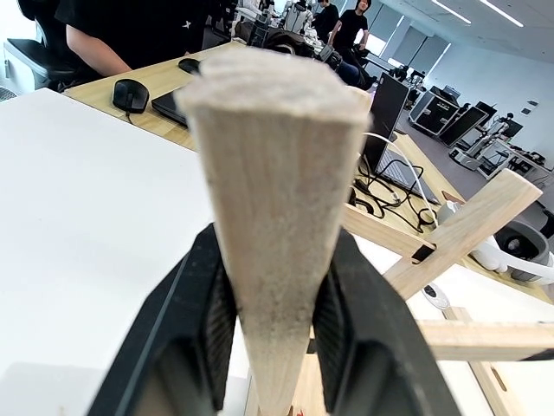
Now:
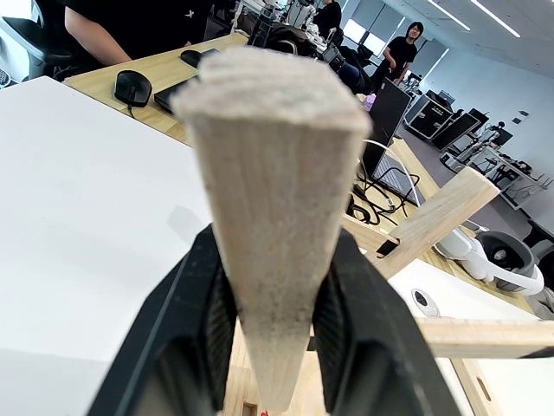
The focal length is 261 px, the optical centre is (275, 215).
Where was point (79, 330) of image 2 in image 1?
[73, 325]
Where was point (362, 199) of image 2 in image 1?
[365, 194]
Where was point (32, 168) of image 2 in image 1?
[31, 173]
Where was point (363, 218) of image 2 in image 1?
[366, 212]
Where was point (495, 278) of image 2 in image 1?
[509, 268]
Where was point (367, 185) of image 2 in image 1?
[370, 180]
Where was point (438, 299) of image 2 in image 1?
[447, 290]
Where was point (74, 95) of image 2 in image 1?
[73, 104]
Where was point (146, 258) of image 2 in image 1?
[142, 255]
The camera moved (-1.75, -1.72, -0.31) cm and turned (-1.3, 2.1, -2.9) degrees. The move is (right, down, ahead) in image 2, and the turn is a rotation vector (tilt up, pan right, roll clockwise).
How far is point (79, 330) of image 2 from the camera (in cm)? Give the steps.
Match in image 1: (73, 325)
Lens distortion: small
Corrected for the turn = (73, 325) rotated by (1.3, -2.1, 2.9) degrees = (54, 311)
Parallax in x = 54 − 79 = -25 px
Pixels from centre = 54 − 275 = -221 px
Depth = (focal length × move right − pixels from centre × move ahead) / parallax = (261 × (-1.75) − (-221) × (-0.31)) / (-25) = (-456.75 − 68.51) / (-25) = -525.26 / (-25) = 21.0 cm
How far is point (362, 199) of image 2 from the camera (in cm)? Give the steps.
Match in image 1: (365, 194)
Lens distortion: small
Corrected for the turn = (365, 194) rotated by (1.3, -2.1, 2.9) degrees = (356, 193)
Parallax in x = 356 − 362 = -6 px, too small to triangulate
Depth ≈ 69.5 cm
